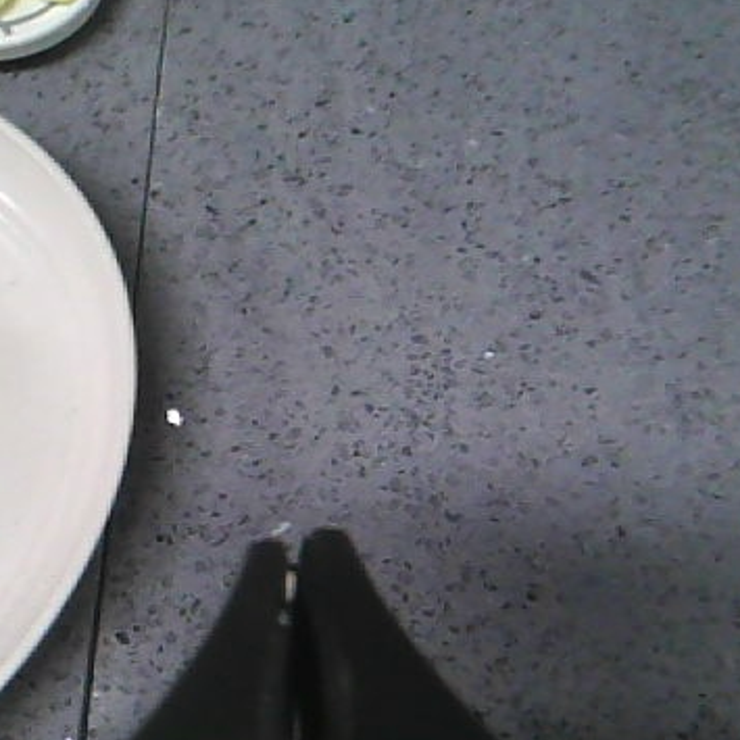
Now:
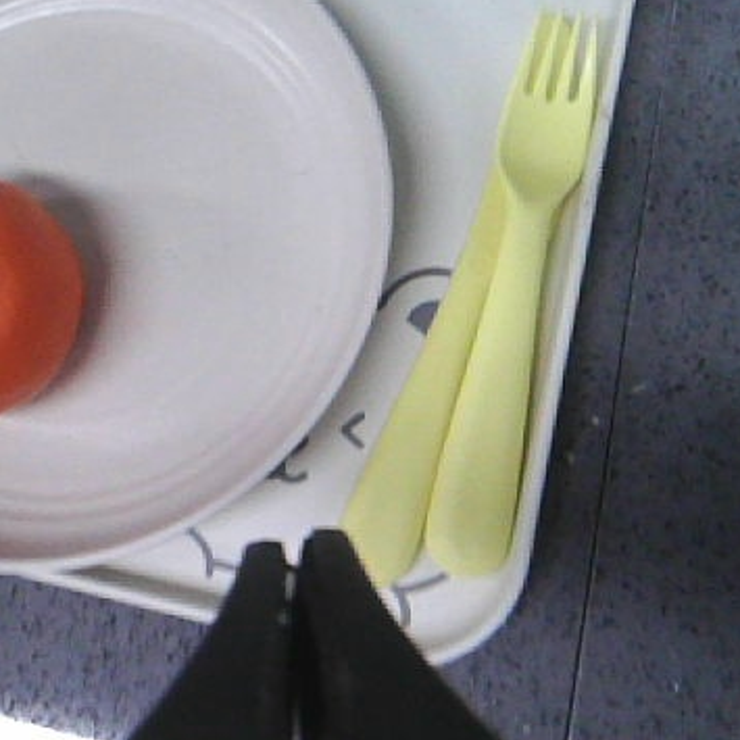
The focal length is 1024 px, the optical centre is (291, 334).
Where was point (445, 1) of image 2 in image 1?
out of view
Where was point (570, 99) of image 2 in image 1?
out of view
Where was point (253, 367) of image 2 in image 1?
out of view
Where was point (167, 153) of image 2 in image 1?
out of view
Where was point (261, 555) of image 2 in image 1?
on the gripper
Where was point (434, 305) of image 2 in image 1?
out of view
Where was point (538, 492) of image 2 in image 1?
out of view
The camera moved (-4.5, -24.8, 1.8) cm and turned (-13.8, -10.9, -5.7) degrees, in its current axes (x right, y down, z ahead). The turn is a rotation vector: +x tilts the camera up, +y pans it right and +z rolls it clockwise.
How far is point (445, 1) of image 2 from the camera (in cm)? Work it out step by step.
Same point in image 1: out of view, so can't triangulate
Depth ≈ 31.5 cm
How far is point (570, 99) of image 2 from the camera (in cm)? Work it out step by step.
Same point in image 1: out of view, so can't triangulate
Depth ≈ 29.5 cm
